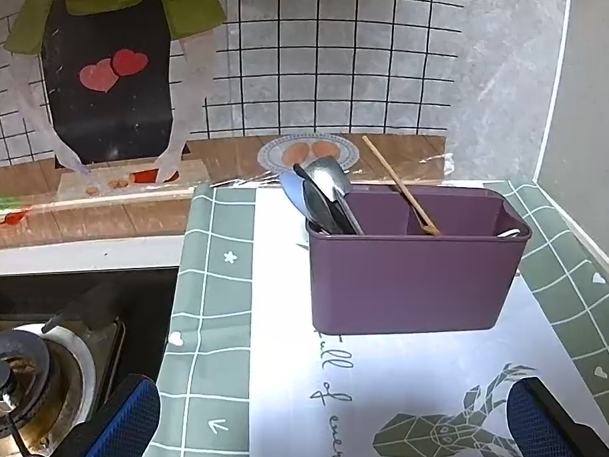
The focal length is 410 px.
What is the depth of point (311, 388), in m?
0.320
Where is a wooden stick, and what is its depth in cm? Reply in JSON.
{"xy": [425, 222], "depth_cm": 37.8}
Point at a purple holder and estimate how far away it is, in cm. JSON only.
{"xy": [391, 278], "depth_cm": 33.0}
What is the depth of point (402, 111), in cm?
45.0
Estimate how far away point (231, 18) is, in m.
0.363
